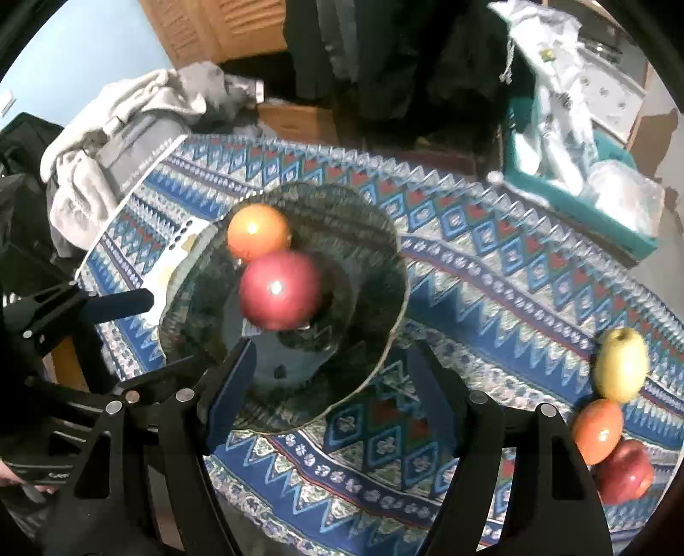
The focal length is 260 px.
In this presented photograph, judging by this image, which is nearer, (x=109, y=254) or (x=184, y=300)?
(x=184, y=300)

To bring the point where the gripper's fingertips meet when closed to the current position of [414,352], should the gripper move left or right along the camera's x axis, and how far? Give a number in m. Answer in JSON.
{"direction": "right", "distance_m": 0.035}

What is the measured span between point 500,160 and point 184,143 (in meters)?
0.600

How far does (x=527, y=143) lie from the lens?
1.093ft

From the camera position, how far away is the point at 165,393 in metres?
0.097

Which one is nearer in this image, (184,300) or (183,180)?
(184,300)

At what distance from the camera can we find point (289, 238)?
261mm

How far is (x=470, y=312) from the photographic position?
0.655ft

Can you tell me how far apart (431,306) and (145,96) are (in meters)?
0.645

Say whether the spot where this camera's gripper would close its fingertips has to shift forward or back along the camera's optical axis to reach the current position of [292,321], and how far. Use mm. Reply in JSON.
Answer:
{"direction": "forward", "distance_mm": 72}

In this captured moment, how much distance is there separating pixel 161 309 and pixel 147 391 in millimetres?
236

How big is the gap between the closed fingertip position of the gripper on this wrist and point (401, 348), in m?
0.089

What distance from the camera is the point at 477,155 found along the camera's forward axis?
0.558m

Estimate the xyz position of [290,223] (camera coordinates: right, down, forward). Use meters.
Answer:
(-0.045, -0.059, 0.286)

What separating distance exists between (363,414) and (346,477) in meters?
0.053

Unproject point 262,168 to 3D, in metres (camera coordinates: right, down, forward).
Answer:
(-0.098, -0.156, 0.348)

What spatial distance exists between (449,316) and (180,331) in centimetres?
28.2

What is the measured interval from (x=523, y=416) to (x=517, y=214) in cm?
23.6

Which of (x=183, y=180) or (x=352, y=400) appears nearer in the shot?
(x=352, y=400)

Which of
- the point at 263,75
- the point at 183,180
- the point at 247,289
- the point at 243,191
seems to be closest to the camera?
the point at 247,289

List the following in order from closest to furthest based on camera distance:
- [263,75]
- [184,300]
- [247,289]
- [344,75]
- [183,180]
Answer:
1. [247,289]
2. [184,300]
3. [183,180]
4. [344,75]
5. [263,75]

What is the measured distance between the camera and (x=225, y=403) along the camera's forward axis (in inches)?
3.09

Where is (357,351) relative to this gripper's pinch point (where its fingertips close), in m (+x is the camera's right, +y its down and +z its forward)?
(0.021, 0.024, 0.079)

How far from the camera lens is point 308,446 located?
176 mm

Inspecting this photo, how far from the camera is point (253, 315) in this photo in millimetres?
201

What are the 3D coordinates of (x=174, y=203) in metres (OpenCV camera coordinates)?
(-0.266, -0.124, 0.381)

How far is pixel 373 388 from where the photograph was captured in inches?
7.34
